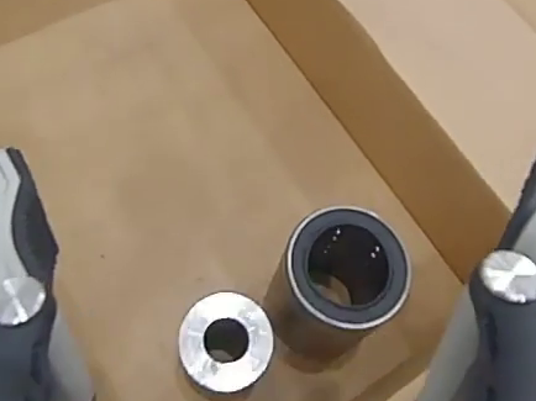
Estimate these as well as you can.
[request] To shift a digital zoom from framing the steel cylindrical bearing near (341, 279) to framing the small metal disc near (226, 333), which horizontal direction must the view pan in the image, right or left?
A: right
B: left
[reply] B
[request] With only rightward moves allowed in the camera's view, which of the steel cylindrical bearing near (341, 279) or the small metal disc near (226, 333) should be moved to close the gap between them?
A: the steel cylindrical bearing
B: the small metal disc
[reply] B
